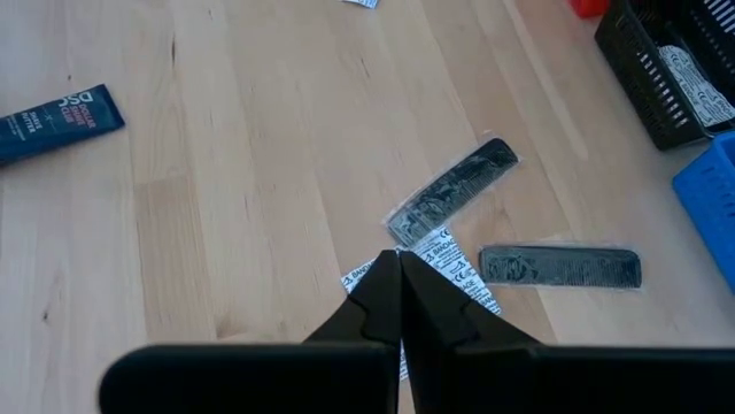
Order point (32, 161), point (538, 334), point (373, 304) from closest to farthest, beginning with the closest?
point (373, 304), point (538, 334), point (32, 161)

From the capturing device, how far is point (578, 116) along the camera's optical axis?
333 mm

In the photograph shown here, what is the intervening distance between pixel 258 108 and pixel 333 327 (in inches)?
11.32

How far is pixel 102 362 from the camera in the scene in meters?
0.25

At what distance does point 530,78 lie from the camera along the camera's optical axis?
0.34 meters

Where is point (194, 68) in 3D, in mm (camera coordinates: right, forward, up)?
(-151, 328, 120)

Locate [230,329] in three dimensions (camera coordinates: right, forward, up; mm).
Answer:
(-95, 260, -87)

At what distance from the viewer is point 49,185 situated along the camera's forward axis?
0.29 metres

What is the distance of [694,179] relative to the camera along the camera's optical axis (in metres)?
0.29

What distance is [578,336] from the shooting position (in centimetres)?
27.2

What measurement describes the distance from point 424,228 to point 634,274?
0.551 feet

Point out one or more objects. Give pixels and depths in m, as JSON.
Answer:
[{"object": "sachet", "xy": [451, 191], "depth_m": 0.303}]

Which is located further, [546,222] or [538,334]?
[546,222]

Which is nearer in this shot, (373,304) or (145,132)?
(373,304)

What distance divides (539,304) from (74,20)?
1.536ft

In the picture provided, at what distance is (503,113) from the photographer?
0.33 metres

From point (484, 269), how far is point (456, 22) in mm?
238

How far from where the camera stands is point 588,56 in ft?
1.17
